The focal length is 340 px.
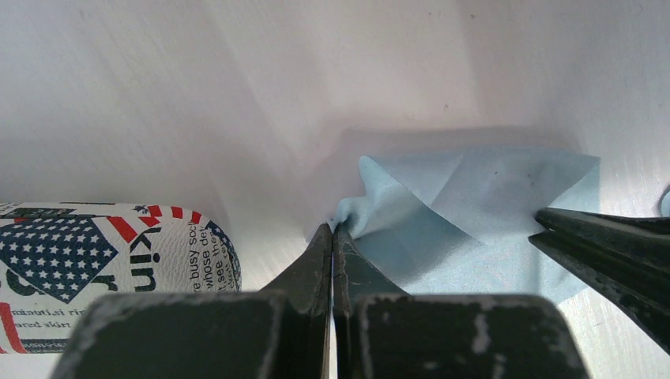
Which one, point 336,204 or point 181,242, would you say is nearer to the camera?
point 181,242

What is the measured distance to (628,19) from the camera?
4.87 inches

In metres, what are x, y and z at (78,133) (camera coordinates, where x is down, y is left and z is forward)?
(-0.024, 0.103, 0.134)

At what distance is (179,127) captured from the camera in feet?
0.440

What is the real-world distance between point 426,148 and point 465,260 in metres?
0.058

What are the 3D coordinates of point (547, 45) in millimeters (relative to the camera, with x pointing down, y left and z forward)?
(-55, -79, 126)

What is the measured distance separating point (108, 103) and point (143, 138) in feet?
0.057

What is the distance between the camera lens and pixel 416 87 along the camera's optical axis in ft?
0.429

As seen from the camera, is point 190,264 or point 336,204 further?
point 336,204

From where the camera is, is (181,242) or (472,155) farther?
(472,155)

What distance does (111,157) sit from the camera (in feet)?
0.451

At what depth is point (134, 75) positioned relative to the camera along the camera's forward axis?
12.6 centimetres

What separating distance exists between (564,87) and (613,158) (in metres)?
0.041

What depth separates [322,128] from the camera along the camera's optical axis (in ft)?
0.445

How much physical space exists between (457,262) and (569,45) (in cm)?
9.8

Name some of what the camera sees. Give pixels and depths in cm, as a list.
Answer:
- flag case [103,261]: 11.2 cm

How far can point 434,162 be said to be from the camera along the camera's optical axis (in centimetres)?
13.9

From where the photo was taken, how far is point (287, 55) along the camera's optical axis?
0.125 metres
